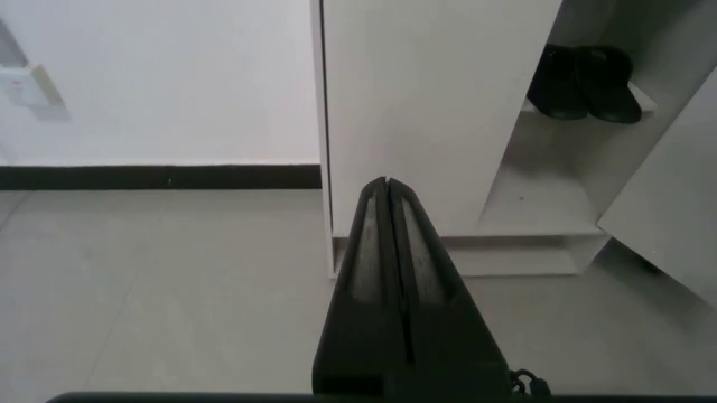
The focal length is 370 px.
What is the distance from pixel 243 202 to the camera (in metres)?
0.859

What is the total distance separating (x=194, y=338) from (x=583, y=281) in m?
0.748

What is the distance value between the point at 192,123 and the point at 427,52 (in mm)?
557

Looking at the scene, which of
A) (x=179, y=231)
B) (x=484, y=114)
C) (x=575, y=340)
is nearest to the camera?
(x=484, y=114)

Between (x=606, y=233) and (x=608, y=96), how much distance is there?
0.820 feet

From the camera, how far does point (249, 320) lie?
66.2cm

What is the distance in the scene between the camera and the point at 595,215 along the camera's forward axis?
25.97 inches

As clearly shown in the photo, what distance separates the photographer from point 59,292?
697 millimetres

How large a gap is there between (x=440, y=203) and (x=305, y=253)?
324 millimetres

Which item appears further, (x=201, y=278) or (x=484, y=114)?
(x=201, y=278)

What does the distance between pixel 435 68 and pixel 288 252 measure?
0.490 meters

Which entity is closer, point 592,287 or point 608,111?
point 608,111

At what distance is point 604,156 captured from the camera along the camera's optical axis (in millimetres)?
649

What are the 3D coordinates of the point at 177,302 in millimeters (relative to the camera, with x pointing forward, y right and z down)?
(685, -335, 183)

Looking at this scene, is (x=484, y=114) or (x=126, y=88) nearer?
(x=484, y=114)

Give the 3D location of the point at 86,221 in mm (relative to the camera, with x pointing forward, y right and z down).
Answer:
(817, -603, 37)

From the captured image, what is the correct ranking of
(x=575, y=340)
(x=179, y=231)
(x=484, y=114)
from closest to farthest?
(x=484, y=114)
(x=575, y=340)
(x=179, y=231)

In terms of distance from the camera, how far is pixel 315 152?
0.823 metres

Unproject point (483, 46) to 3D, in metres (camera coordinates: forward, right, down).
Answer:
(0.399, 0.138, -0.172)

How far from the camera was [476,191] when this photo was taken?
0.560m

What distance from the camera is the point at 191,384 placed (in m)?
0.582

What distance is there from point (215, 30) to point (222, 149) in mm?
254

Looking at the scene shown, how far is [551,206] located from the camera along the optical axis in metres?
0.680
